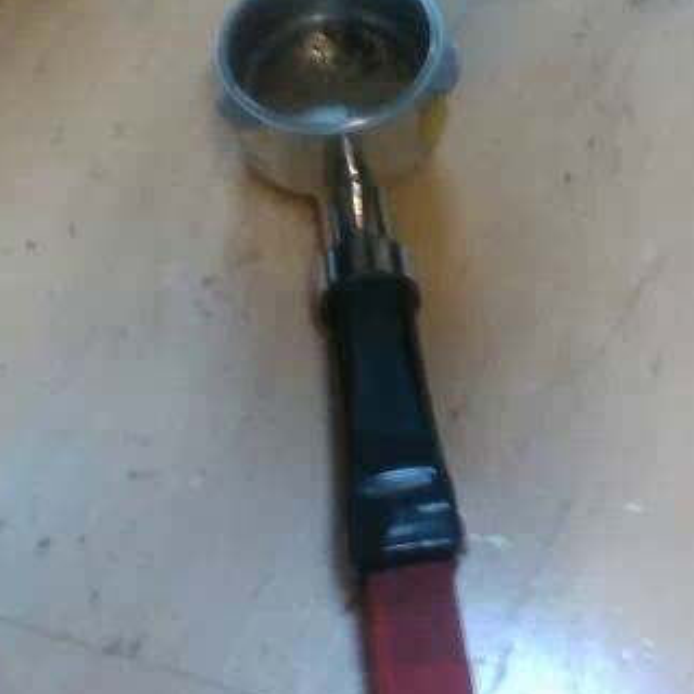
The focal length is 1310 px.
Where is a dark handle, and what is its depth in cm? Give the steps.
Position in the image: (402, 506)
Endpoints: (368, 276), (409, 563)
Size in pixels = sqrt((409 - 368)**2 + (563 - 276)**2) = 290 px
Actual size ~ 7.0 cm
Depth = focal length * actual size / size in pixels = 1310 * 7.0 / 290 = 31.6 cm
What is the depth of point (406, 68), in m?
0.37
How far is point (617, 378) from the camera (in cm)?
33.4
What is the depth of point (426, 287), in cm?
34.7
